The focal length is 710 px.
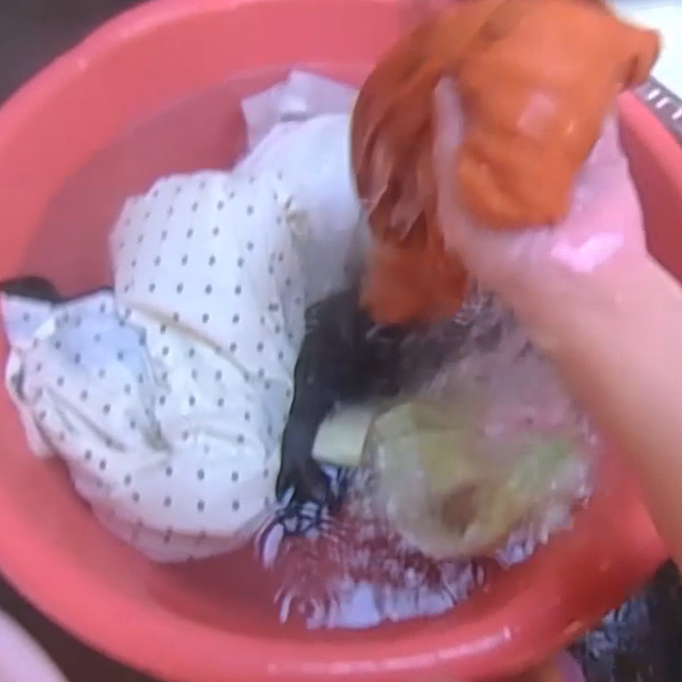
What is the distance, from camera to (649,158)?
0.580 meters

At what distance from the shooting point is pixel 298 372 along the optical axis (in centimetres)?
52.8

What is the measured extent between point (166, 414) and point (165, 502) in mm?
66

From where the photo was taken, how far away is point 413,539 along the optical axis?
0.477m

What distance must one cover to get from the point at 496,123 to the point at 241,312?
28.0 centimetres

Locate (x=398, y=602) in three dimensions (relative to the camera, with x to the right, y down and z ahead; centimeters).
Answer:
(3.6, 16.6, 45.4)

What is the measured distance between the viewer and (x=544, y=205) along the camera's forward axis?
0.996ft

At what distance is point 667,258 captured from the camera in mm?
576

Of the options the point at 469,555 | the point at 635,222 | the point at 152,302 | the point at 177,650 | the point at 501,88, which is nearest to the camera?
the point at 501,88

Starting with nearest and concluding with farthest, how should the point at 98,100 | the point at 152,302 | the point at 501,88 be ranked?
the point at 501,88 < the point at 152,302 < the point at 98,100

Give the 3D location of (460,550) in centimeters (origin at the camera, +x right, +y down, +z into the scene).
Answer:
(7.9, 13.8, 47.2)

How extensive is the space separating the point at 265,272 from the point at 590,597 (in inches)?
12.26

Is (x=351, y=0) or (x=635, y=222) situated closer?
(x=635, y=222)

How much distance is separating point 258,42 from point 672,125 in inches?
14.31

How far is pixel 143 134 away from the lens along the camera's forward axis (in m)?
0.657

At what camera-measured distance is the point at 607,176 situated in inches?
13.25

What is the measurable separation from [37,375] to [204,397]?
0.403ft

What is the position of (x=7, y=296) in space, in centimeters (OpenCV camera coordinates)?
(-25.0, -3.3, 53.1)

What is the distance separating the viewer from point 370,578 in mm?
464

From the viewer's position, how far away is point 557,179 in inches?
11.84

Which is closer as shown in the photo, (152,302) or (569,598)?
(569,598)

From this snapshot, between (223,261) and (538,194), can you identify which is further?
(223,261)

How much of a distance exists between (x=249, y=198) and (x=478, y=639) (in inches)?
13.63
